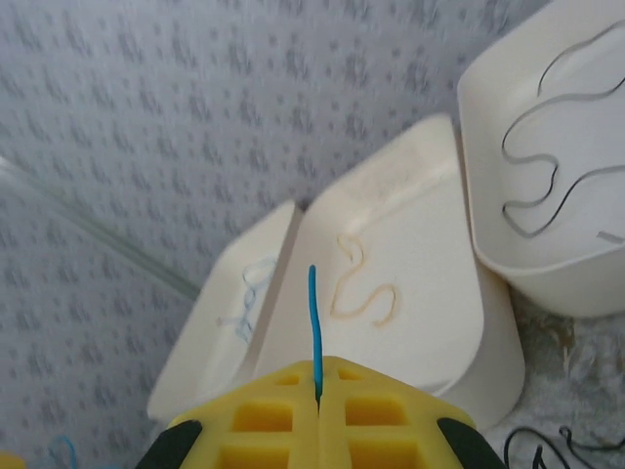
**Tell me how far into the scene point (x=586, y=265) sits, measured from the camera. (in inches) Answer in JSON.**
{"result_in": 8.5}

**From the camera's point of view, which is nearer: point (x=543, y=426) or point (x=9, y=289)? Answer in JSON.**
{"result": "point (x=543, y=426)"}

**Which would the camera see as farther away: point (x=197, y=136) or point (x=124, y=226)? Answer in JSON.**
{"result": "point (x=124, y=226)"}

